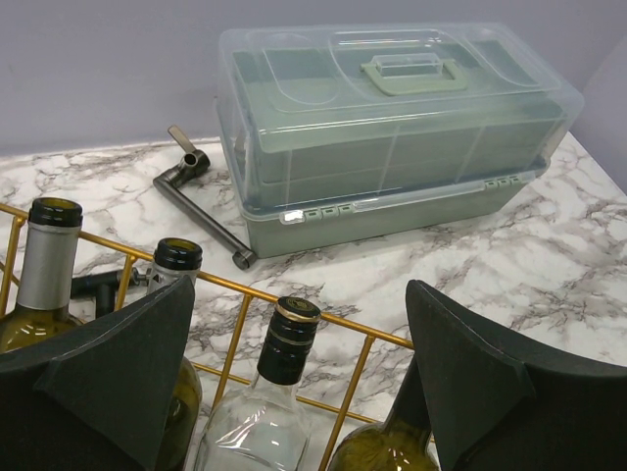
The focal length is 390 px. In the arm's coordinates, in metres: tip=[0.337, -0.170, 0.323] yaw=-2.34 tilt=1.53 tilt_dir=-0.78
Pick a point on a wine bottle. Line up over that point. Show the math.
Wine bottle: pixel (40, 316)
Where the gripper would land: (283, 374)
Offset right in the image ≈ -0.157 m
Offset up in the image ≈ 0.034 m
Image right, in the arm's axes = (cos(yaw), sin(yaw)) = (cos(-2.34), sin(-2.34)) = (-0.696, -0.718)
Image up, in the arm's axes = (-sin(yaw), cos(yaw)) = (0.718, -0.696)
Move = offset right * image right + offset up * image up = -0.157 * (-0.696, -0.718) + 0.034 * (0.718, -0.696) = (0.134, 0.089) m
Goal = tip + move = (0.337, -0.170) + (0.134, 0.089) = (0.471, -0.081) m
Length of the move = sqrt(0.134^2 + 0.089^2) = 0.161 m
Already lined up (within 0.02 m)? 0.161 >= 0.02, so no
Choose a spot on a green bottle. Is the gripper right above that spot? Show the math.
Green bottle: pixel (393, 445)
Where the gripper would land: (283, 374)
Offset right in the image ≈ 0.069 m
Offset up in the image ≈ -0.034 m
Image right, in the arm's axes = (cos(yaw), sin(yaw)) = (cos(-2.34), sin(-2.34)) = (-0.696, -0.718)
Image up, in the arm's axes = (-sin(yaw), cos(yaw)) = (0.718, -0.696)
Move = offset right * image right + offset up * image up = 0.069 * (-0.696, -0.718) + (-0.034) * (0.718, -0.696) = (-0.072, -0.026) m
Goal = tip + move = (0.337, -0.170) + (-0.072, -0.026) = (0.265, -0.196) m
Length of the move = sqrt((-0.072)^2 + (-0.026)^2) = 0.077 m
Lined up (within 0.02 m)? 0.077 >= 0.02, so no
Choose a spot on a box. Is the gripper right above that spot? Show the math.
Box: pixel (364, 131)
Where the gripper would land: (283, 374)
Offset right in the image ≈ 0.068 m
Offset up in the image ≈ 0.236 m
Image right, in the arm's axes = (cos(yaw), sin(yaw)) = (cos(-2.34), sin(-2.34)) = (-0.696, -0.718)
Image up, in the arm's axes = (-sin(yaw), cos(yaw)) = (0.718, -0.696)
Move = offset right * image right + offset up * image up = 0.068 * (-0.696, -0.718) + 0.236 * (0.718, -0.696) = (0.122, -0.213) m
Goal = tip + move = (0.337, -0.170) + (0.122, -0.213) = (0.459, -0.383) m
Length of the move = sqrt(0.122^2 + (-0.213)^2) = 0.245 m
Lined up (within 0.02 m)? 0.245 >= 0.02, so no
